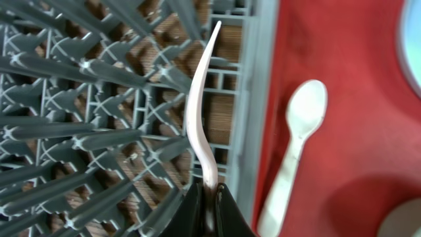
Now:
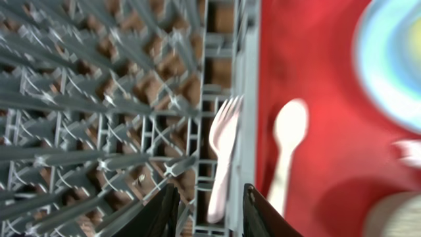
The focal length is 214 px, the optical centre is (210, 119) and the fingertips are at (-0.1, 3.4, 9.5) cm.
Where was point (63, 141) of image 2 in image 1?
[49, 112]
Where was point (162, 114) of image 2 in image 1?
[157, 87]
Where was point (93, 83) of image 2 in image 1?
[80, 47]
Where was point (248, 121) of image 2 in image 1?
[256, 102]
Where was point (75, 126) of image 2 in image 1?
[60, 96]
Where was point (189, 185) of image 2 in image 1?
[185, 168]
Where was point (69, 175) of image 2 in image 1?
[53, 149]
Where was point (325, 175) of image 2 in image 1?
[340, 169]
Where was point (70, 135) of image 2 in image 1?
[55, 105]
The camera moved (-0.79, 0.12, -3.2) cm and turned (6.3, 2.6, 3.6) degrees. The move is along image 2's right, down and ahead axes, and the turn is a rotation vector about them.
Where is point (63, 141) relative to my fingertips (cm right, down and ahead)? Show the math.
Match in image 1: (49, 112)
Lens distortion: small
Corrected for the turn = (49, 112) rotated by (-6.3, -2.6, -3.6) degrees = (33, 147)
Shift in x = 33 - 63 = -30 px
Pixels from centre = 33 - 210 = -177 px
Depth = (focal length * move right - pixels from centre * move ahead) / shift = (214 * (-0.79) - (-177) * (-3.2)) / (-30) = (-169.06 - 566.4) / (-30) = -735.46 / (-30) = 24.5 cm
Right of the camera: about -17.1 cm
Down from the camera: about 2.6 cm
From the fingertips = (right, down, depth) - fingertips = (-17.1, 2.6, 24.5) - (-0.1, 3.4, 9.5) = (-17.0, -0.8, 15.0) cm
Between the fingers? no
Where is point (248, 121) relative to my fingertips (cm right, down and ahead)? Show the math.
Match in image 1: (256, 102)
Lens distortion: small
Corrected for the turn = (256, 102) rotated by (-6.3, -2.6, -3.6) degrees = (245, 123)
Shift in x = 245 - 248 = -3 px, too small to triangulate
Depth by eye: about 15.2 cm
Right of the camera = (x - centre x) * depth / focal length = (248 - 210) * 15.2 / 214 = 2.7 cm
Down from the camera = (y - centre y) * depth / focal length = (121 - 119) * 15.2 / 214 = 0.1 cm
From the fingertips = (right, down, depth) - fingertips = (2.7, 0.1, 15.2) - (-0.1, 3.4, 9.5) = (2.8, -3.3, 5.7) cm
Between the fingers? no
